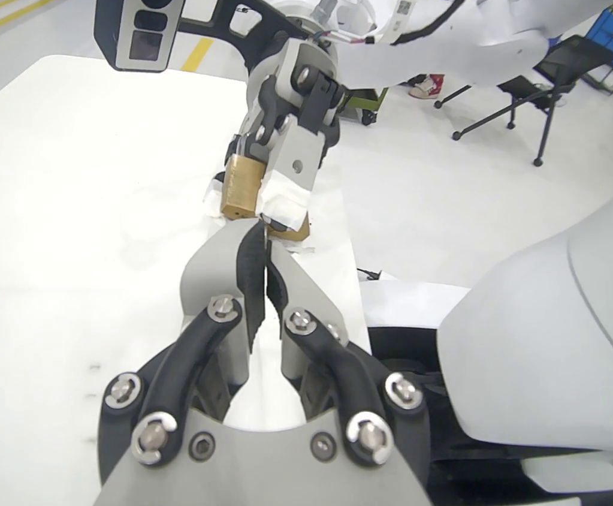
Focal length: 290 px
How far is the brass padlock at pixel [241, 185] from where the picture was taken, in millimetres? 128
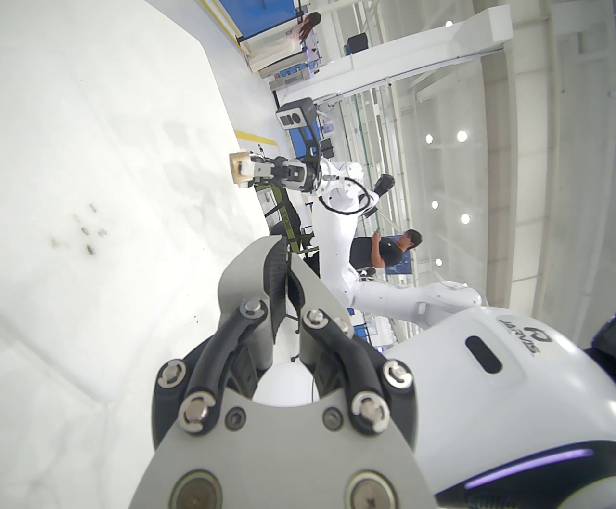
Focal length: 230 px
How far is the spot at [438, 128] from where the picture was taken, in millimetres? 4265
